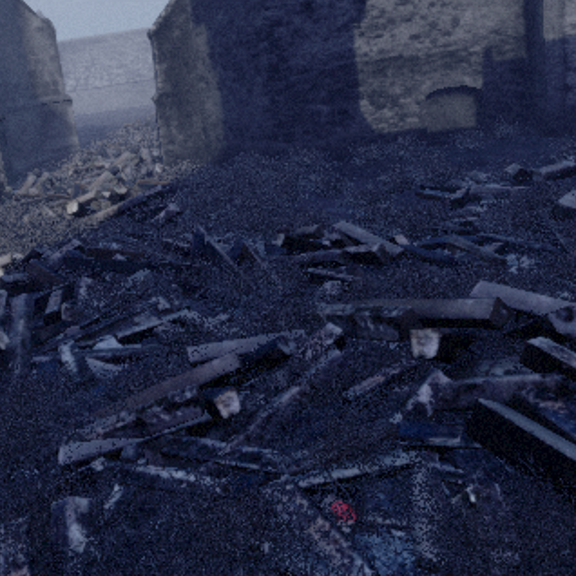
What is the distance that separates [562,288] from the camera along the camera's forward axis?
5.84m

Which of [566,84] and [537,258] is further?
[566,84]

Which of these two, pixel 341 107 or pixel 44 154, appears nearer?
pixel 341 107

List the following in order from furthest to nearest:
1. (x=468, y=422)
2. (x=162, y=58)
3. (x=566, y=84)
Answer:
1. (x=162, y=58)
2. (x=566, y=84)
3. (x=468, y=422)

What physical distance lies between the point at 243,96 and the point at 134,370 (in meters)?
11.1

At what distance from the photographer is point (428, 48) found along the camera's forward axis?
14.1m

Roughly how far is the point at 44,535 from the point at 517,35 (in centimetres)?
1494

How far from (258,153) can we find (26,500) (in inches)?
505

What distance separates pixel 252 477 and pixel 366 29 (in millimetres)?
12484

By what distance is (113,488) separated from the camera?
379 cm

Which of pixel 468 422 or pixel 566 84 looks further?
pixel 566 84

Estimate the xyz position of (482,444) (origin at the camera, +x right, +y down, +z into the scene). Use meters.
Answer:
(1.16, 0.91, 4.10)

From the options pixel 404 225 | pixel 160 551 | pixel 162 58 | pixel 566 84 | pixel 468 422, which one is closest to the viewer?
pixel 160 551

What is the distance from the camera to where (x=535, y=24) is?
13836 millimetres

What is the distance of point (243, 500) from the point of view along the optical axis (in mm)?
3439

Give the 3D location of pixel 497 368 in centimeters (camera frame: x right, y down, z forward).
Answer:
(147, 52, 470)

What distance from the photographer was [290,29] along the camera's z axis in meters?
13.6

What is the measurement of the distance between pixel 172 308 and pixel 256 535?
12.4 feet

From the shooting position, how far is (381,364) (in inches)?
196

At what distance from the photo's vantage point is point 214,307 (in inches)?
255

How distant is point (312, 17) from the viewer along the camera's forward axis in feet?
44.3

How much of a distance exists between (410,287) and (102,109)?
63.3m

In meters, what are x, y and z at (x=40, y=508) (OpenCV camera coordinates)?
(-1.51, 1.30, 3.63)
